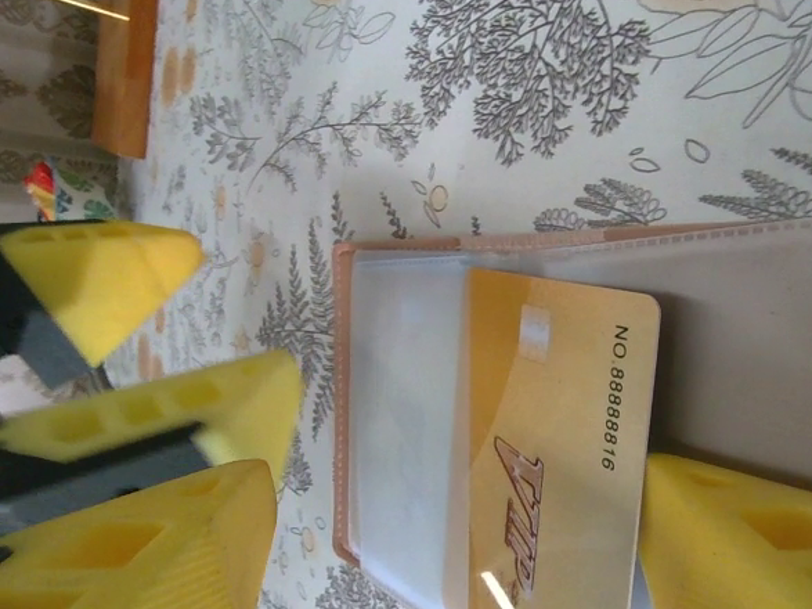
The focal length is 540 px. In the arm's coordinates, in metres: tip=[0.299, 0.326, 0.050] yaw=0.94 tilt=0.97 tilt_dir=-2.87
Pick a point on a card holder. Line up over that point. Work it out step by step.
Card holder: pixel (401, 403)
Where the gripper would land: (533, 462)
Gap right in the image ≈ -0.054 m
Gap up in the image ≈ 0.006 m
Image right, in the arm's axes = (cos(yaw), sin(yaw)) = (cos(0.94), sin(0.94)) = (0.590, 0.808)
Image up, in the arm's axes = (-sin(yaw), cos(yaw)) = (-0.808, 0.590)
Move = gap right × image right + gap up × image up = -0.054 × (0.590, 0.808) + 0.006 × (-0.808, 0.590) = (-0.037, -0.040) m
Target = tip + move = (0.299, 0.326) + (-0.037, -0.040) = (0.262, 0.286) m
Distance to move = √((-0.037)² + (-0.040)²) = 0.054 m
Lined up before moving (within 0.02 m)? 0.054 ≥ 0.02, so no
